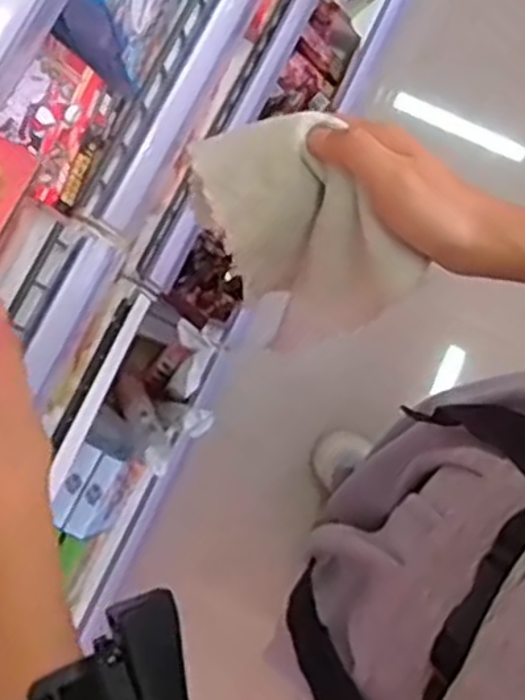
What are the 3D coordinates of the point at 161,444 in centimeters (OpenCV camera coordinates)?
(-12.0, 10.8, 103.7)

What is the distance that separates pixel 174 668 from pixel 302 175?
9.58 inches

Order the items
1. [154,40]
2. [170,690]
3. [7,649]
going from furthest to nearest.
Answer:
1. [154,40]
2. [170,690]
3. [7,649]

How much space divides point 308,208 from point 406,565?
19.3 cm

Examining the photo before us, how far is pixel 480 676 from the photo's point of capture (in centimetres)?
33.9

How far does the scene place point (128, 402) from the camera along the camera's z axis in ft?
3.83

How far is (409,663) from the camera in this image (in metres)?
0.42

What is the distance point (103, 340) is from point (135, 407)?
301mm

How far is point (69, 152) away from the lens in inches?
21.16

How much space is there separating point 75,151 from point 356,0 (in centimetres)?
82.6

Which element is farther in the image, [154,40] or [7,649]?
[154,40]

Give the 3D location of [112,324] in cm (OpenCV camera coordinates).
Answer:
(-14.6, -2.8, 82.4)

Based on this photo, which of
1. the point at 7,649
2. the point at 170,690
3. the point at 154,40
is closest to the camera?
the point at 7,649

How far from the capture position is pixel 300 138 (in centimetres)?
40.3

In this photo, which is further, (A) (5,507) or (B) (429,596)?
(B) (429,596)

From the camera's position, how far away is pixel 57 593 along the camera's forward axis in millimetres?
389

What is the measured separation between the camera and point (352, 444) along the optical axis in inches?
52.06

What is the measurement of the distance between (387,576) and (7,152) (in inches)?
11.65

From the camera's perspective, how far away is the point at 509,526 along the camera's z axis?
0.41 meters

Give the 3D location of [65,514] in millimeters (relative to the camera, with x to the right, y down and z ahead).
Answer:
(-226, 183, 1012)

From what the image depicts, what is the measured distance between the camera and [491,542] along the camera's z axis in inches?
16.21

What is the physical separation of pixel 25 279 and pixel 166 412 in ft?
1.89

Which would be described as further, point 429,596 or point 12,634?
point 429,596
